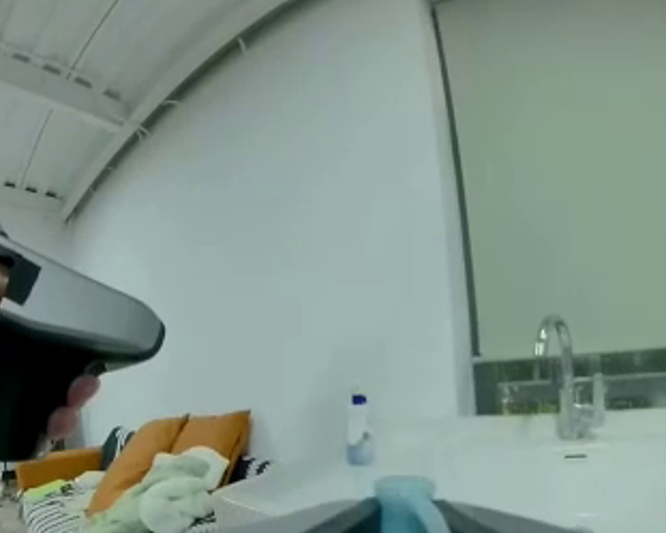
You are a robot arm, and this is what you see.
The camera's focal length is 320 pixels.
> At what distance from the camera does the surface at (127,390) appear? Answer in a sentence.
Looking through the camera, the surface at (127,390) is about 67.8 inches away.
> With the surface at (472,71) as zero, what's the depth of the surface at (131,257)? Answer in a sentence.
Compared with the surface at (472,71), the surface at (131,257) is farther from the lens by 34.7 inches.
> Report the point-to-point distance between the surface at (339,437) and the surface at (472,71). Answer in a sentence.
distance from the surface at (339,437) to the surface at (472,71) is roughly 52.6 inches
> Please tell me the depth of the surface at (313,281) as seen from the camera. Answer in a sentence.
The depth of the surface at (313,281) is 40.2 inches.
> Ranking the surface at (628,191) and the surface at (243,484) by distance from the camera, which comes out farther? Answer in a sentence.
Of the surface at (628,191) and the surface at (243,484), the one sitting further away is the surface at (628,191).
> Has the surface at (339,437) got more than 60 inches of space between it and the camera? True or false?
false
